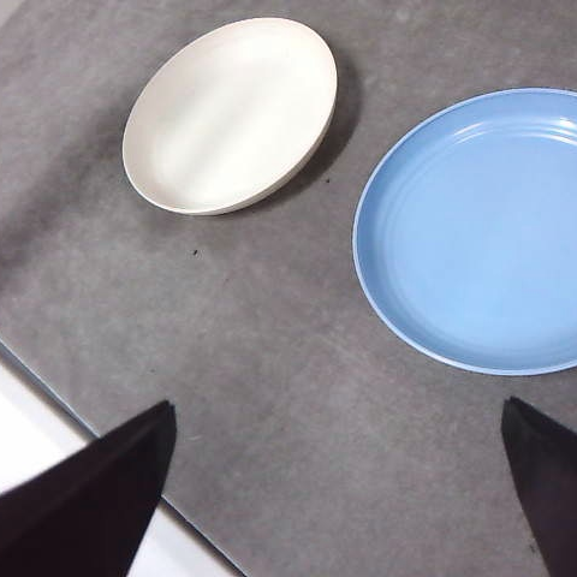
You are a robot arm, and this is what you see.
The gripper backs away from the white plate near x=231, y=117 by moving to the right.
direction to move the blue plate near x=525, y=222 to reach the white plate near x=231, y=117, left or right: left
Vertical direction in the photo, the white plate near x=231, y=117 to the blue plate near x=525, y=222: down.
